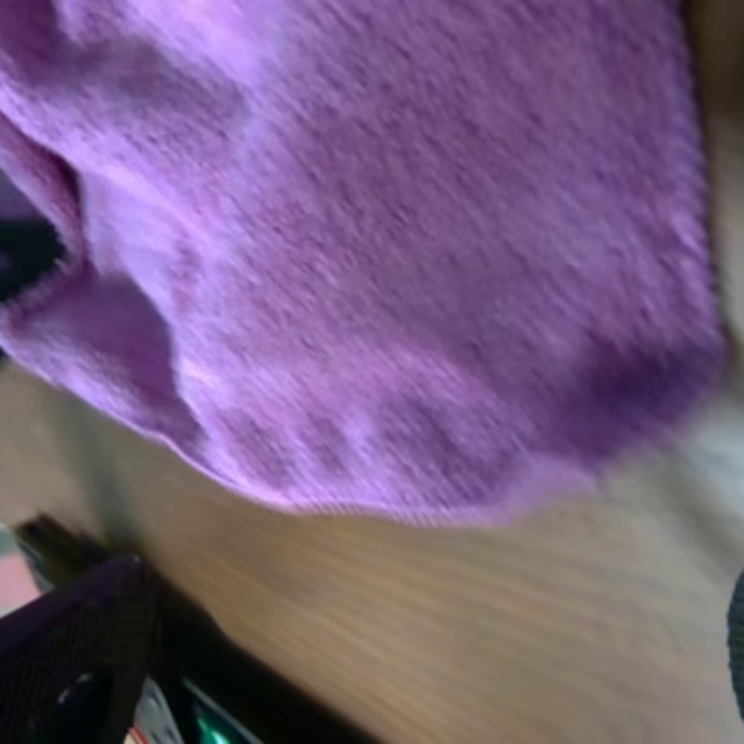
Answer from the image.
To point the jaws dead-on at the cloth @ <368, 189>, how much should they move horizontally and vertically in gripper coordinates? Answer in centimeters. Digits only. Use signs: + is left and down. 1.1, -5.2
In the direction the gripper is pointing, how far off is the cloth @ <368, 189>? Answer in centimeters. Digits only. 4.1
